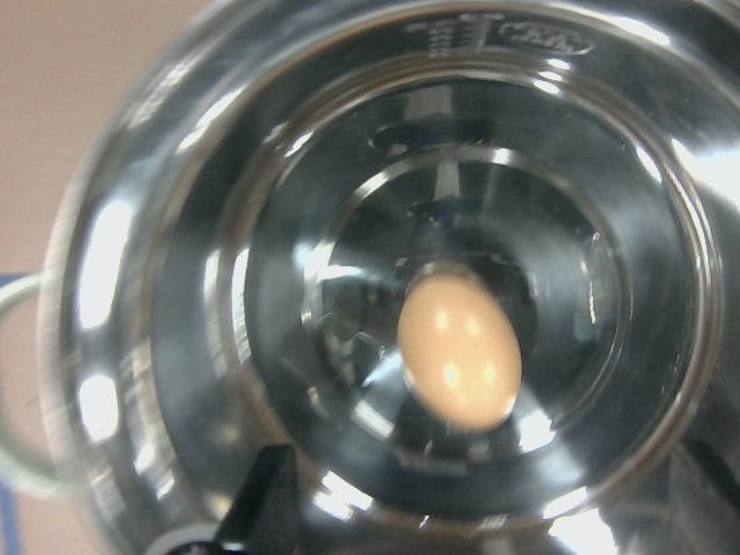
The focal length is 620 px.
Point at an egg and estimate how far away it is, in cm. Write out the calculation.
Pixel: (458, 344)
Opposite edges: (441, 274), (479, 430)
Size in the image = √((479 - 441)² + (430 - 274)²) = 161 px
Real size ≈ 6.3 cm
Distance = focal length × real size / size in the image = 620 × 6.3 / 161 = 24.3 cm
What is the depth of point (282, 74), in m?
0.173
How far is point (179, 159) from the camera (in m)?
0.172
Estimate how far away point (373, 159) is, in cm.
23.8
